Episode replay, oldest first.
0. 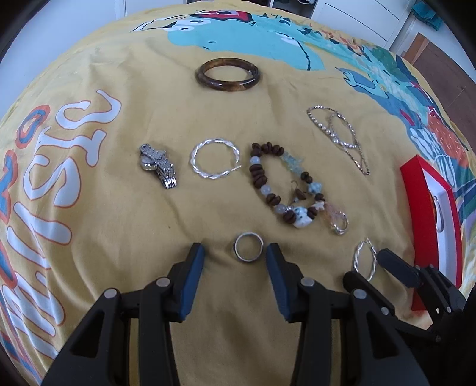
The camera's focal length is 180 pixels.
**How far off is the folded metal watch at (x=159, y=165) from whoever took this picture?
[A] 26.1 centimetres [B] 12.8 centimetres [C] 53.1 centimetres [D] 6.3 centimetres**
[B] 12.8 centimetres

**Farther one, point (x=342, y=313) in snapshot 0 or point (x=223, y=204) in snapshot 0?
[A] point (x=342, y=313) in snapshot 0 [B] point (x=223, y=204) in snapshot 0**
[B] point (x=223, y=204) in snapshot 0

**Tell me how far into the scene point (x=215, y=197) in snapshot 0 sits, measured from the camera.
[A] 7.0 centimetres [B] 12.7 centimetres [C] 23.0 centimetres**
[B] 12.7 centimetres

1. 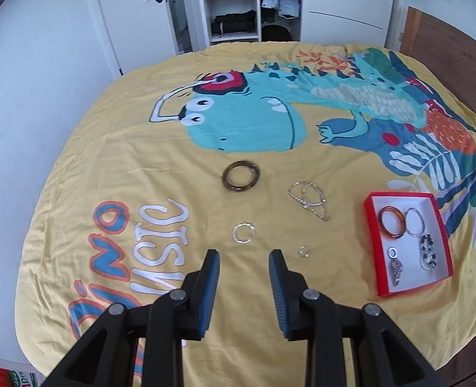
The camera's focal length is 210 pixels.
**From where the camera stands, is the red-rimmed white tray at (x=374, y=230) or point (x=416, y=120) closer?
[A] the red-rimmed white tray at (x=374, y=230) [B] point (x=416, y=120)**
[A] the red-rimmed white tray at (x=374, y=230)

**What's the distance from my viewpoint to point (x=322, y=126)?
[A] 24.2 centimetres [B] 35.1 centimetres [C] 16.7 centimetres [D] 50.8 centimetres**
[D] 50.8 centimetres

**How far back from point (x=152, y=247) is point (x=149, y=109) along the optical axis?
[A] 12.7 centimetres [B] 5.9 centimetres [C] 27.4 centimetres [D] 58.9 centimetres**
[C] 27.4 centimetres

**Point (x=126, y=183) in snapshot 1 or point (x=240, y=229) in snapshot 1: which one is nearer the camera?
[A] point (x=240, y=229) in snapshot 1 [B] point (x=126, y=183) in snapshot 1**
[A] point (x=240, y=229) in snapshot 1

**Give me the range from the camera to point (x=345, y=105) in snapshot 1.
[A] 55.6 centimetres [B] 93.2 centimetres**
[A] 55.6 centimetres

